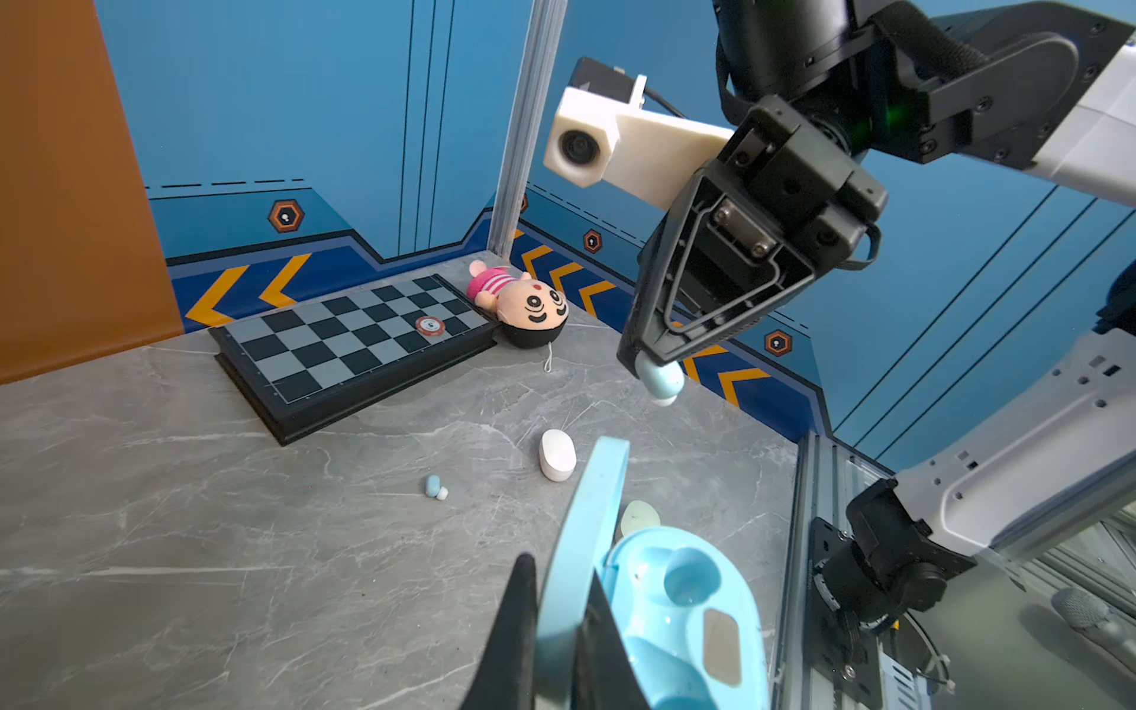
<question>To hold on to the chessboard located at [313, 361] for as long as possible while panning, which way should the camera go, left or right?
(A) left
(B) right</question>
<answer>A</answer>
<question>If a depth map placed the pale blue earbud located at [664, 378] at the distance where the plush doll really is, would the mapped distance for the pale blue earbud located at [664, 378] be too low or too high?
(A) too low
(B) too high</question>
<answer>B</answer>
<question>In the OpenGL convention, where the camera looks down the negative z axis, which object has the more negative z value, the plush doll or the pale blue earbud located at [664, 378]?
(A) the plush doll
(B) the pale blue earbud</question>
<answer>A</answer>
